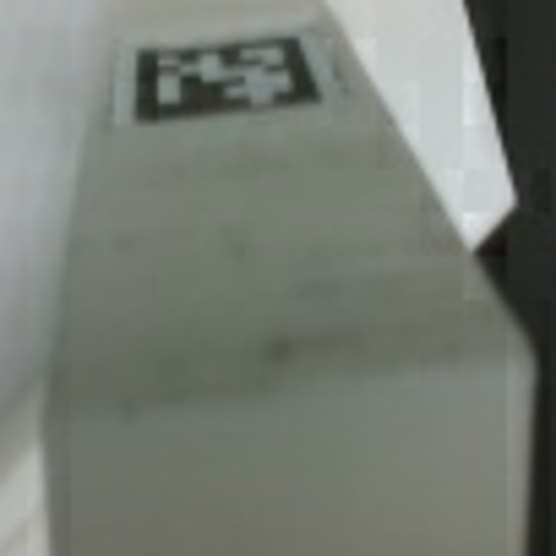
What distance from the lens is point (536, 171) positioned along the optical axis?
20.7 cm

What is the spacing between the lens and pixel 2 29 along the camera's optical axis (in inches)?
7.21

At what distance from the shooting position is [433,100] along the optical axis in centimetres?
17.0

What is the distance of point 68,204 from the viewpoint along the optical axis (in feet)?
0.626

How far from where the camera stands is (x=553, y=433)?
219 millimetres

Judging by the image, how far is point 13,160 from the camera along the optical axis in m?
0.188

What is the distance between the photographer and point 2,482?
17.1 cm

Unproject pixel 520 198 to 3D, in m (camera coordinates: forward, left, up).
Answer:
(0.207, -0.056, 0.010)

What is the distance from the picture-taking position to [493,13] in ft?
0.652

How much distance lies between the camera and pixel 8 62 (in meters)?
0.184
